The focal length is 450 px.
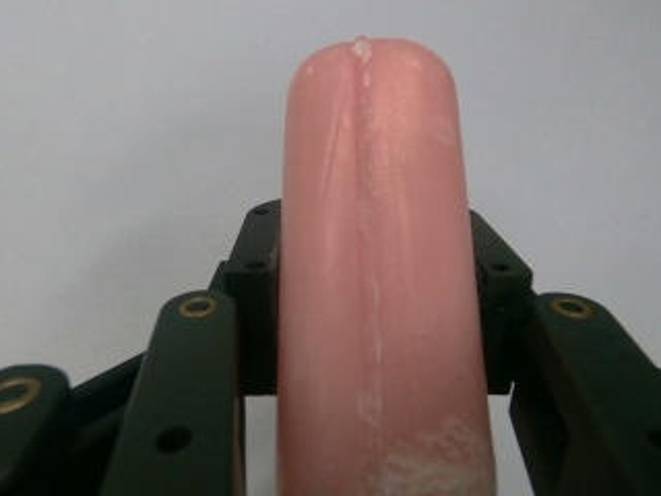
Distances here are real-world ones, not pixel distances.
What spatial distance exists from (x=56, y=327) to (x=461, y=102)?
0.609 feet

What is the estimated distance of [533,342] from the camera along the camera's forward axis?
7.4cm

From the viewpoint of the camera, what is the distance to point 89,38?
0.205 metres

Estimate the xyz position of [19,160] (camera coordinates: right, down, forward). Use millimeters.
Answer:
(-125, -35, 179)

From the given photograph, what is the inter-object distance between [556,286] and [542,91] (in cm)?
9.3

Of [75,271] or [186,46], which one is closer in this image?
[75,271]

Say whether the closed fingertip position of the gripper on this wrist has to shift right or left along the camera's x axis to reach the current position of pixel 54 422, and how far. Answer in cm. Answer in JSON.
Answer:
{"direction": "left", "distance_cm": 4.0}

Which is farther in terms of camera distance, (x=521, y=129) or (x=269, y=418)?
(x=521, y=129)

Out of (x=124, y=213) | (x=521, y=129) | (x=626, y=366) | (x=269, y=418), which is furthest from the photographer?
(x=521, y=129)

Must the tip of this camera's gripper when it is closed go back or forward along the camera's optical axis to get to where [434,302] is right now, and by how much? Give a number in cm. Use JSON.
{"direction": "back", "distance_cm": 3.8}

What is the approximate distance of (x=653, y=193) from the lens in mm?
189

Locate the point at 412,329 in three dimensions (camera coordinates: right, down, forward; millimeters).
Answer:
(12, 12, 67)

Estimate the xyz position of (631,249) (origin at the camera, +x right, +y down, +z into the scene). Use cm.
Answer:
(12.1, 0.0, 17.9)

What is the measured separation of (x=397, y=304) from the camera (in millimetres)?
68

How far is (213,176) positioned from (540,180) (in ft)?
0.445

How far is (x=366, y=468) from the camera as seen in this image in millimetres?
61

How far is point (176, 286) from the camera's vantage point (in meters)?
0.163

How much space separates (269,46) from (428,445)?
0.639 feet

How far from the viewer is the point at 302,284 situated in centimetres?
7.3

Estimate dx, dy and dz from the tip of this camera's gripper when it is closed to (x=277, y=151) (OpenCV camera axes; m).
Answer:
(-0.027, -0.035, 0.079)

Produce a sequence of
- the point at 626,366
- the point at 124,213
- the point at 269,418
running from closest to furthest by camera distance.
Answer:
the point at 626,366, the point at 269,418, the point at 124,213

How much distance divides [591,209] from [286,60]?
0.148 metres

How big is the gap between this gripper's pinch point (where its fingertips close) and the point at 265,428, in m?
0.075

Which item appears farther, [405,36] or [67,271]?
[405,36]

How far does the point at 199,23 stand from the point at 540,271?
0.188 meters

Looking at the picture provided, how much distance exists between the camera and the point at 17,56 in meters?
0.199

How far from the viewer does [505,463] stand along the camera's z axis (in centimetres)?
14.3
